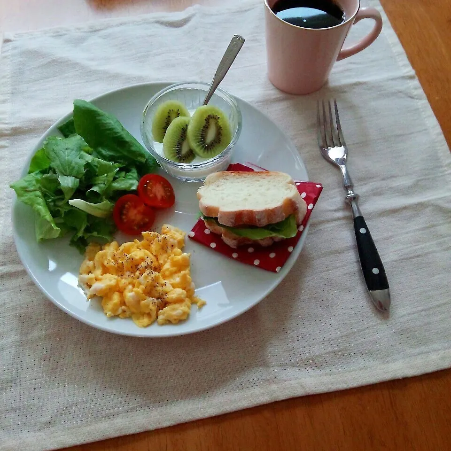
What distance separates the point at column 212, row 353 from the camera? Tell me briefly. Around 49.6 centimetres.
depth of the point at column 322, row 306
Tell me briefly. 51.5 centimetres.
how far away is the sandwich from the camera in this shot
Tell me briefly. Looks like 50.3 centimetres.
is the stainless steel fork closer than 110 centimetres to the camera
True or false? true
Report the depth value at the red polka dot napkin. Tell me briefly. Approximately 51.2 centimetres.
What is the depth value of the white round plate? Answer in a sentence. The white round plate sits about 52.0 centimetres away.
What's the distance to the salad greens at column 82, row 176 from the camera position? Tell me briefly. 51.9 centimetres or so.
